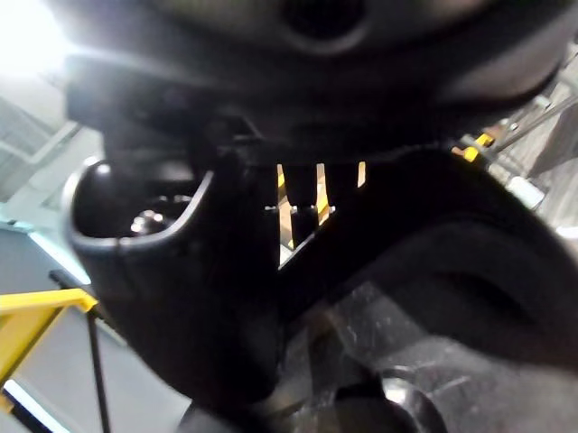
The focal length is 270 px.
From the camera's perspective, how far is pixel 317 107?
0.051 m

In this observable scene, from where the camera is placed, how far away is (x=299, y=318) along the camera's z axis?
0.064 meters

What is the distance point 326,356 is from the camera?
6.6 centimetres

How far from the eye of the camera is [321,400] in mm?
65

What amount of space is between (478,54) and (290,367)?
7.4cm

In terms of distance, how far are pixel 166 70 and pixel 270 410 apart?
7.5 centimetres

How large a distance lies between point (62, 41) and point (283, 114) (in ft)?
0.114

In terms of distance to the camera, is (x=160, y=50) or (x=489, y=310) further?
(x=489, y=310)

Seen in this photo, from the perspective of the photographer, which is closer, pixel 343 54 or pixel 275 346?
pixel 343 54

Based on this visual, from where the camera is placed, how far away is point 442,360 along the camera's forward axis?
65mm

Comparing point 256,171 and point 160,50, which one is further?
point 256,171

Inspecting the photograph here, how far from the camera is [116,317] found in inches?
2.09

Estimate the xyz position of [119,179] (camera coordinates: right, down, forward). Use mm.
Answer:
(-34, -8, 53)

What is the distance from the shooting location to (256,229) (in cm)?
6.3

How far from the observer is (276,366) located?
0.214 feet

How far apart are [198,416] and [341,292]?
51 millimetres

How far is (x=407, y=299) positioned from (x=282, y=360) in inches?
1.30

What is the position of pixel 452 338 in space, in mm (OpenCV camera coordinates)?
(38, 28, 66)

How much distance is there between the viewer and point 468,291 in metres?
0.064

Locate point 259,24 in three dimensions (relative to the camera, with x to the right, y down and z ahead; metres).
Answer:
(-0.005, -0.030, 0.041)

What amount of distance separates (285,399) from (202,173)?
5.6cm
